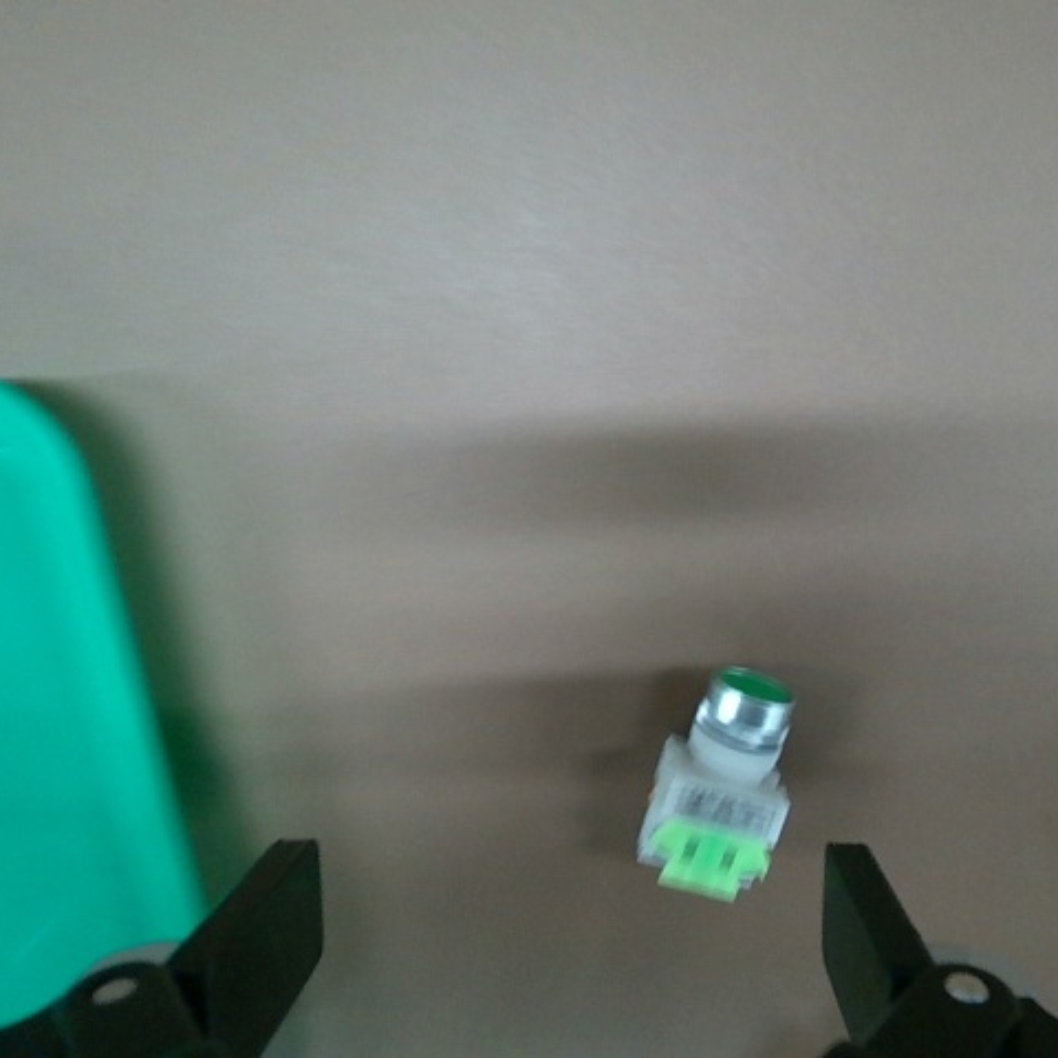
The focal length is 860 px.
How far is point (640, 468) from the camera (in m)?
0.261
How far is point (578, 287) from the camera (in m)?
0.250
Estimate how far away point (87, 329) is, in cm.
24.9
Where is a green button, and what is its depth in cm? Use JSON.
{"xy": [721, 781], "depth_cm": 26.2}
